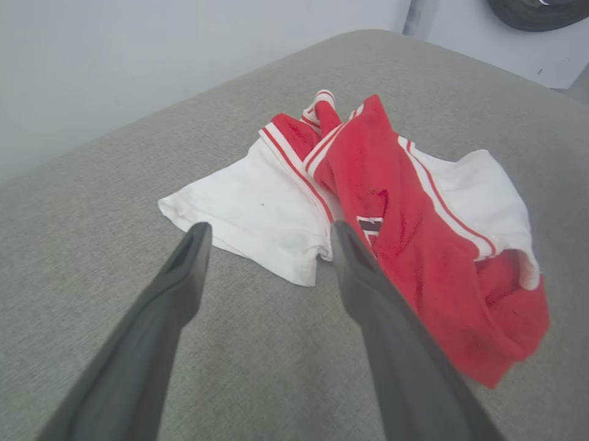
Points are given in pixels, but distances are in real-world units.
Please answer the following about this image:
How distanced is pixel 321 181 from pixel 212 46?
0.47 m

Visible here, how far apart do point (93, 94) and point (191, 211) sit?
0.36 metres

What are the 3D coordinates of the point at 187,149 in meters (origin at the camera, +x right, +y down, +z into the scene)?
(-0.110, -0.073, 0.301)

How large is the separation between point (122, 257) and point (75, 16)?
0.38m

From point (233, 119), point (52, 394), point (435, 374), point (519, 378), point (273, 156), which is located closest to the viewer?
point (435, 374)

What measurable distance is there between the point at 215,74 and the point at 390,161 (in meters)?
0.51

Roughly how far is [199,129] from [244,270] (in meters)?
0.19

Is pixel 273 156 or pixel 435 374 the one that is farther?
pixel 273 156

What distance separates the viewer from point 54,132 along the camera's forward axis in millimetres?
433

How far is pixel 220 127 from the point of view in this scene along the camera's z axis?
0.33m

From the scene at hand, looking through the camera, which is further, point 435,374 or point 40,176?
point 40,176

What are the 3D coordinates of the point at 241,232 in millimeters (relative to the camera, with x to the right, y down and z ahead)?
(-42, 9, 230)

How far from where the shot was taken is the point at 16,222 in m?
0.24

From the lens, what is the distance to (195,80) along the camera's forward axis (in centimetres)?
55.8

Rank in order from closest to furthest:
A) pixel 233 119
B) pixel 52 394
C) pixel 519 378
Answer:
pixel 52 394 < pixel 519 378 < pixel 233 119

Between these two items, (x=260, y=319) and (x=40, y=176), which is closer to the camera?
(x=260, y=319)

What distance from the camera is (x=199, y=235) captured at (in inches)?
3.75

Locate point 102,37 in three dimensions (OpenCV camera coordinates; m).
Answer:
(-0.281, -0.269, 0.409)

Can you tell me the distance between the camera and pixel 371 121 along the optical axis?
234 mm

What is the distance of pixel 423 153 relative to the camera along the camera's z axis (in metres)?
0.30

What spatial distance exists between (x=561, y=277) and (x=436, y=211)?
14.0cm

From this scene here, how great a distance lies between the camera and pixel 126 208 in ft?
0.81

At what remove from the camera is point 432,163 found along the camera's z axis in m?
0.29
